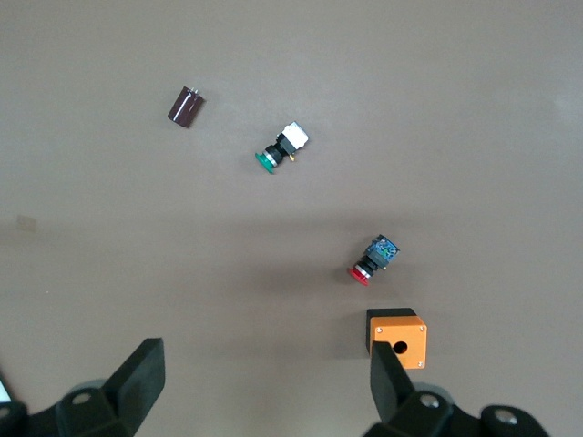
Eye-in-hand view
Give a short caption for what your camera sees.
Small electrical parts scattered on a plain surface
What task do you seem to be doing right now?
I seem to be reaching for one of the small parts on the surface to pick it up.
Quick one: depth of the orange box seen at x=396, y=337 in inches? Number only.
20.7
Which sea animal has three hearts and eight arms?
An octopus
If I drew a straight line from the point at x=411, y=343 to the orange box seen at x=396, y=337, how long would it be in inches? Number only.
1.0
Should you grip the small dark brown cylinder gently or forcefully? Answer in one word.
Gently
